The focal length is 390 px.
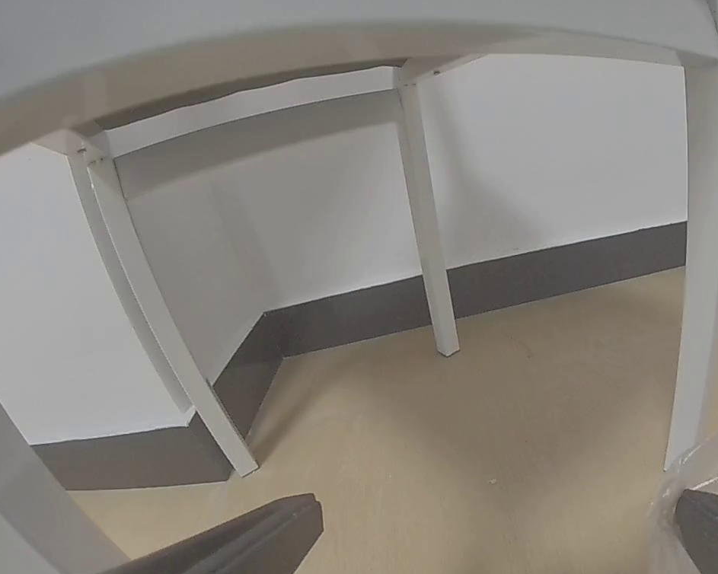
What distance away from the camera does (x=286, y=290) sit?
2.287ft

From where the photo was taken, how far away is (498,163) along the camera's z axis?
1.901 ft

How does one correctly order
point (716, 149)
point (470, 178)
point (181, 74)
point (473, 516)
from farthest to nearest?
point (470, 178)
point (473, 516)
point (716, 149)
point (181, 74)

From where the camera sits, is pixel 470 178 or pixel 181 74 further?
pixel 470 178

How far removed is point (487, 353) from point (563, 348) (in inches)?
4.48

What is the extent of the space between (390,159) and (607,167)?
0.36 metres

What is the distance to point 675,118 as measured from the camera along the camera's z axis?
19.59 inches

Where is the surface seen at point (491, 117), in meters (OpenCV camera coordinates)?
(0.189, -0.265, 0.555)

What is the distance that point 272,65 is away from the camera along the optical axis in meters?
0.08

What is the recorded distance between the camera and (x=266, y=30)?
0.07m

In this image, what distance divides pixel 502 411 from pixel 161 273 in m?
0.43

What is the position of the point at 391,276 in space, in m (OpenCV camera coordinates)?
(0.054, -0.018, 0.666)

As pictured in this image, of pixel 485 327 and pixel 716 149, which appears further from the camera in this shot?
pixel 485 327

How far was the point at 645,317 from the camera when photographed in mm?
491

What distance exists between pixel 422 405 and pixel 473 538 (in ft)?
0.69

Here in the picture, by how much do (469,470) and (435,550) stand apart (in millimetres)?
95

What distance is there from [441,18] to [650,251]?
2.364ft

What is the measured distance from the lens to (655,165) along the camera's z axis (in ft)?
1.75

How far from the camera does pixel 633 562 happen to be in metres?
0.21

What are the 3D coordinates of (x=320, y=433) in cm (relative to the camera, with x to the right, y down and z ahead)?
(-5.8, 19.0, 51.4)

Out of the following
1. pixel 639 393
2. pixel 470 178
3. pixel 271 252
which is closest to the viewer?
pixel 639 393

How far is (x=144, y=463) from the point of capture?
1.599 feet

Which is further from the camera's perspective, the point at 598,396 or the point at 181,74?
the point at 598,396
